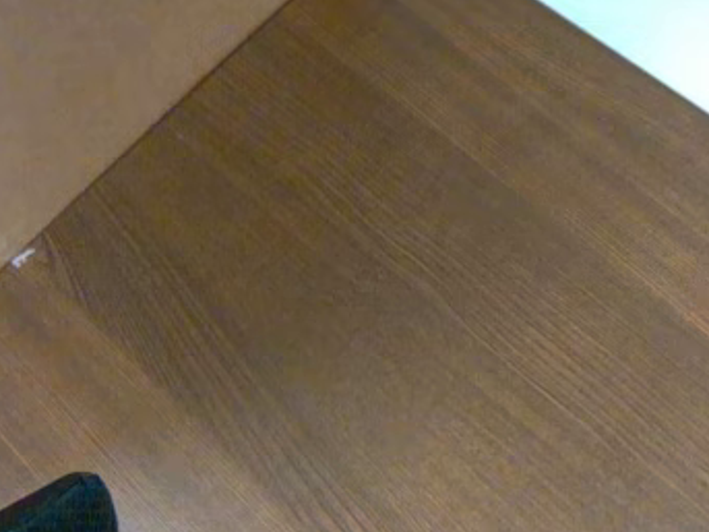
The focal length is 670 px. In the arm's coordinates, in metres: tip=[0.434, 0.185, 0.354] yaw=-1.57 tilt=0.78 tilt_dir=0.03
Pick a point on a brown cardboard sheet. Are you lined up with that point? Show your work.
Brown cardboard sheet: pixel (9, 19)
Spot straight below the gripper: (461, 497)
Offset right in the image ≈ -0.267 m
Offset up in the image ≈ 0.262 m
Image right, in the arm's axes = (cos(yaw), sin(yaw)) = (cos(-1.57), sin(-1.57)) = (0.001, -1.000)
Image up, in the arm's axes = (-sin(yaw), cos(yaw)) = (1.000, 0.001)
Move = offset right * image right + offset up * image up = -0.267 * (0.001, -1.000) + 0.262 * (1.000, 0.001) = (0.262, 0.267) m
New position = tip + move = (0.434, 0.185) + (0.262, 0.267) = (0.696, 0.452) m
Distance to move = sqrt(0.262^2 + 0.267^2) = 0.374 m
Lined up (within 0.02 m)? 0.374 >= 0.02, so no
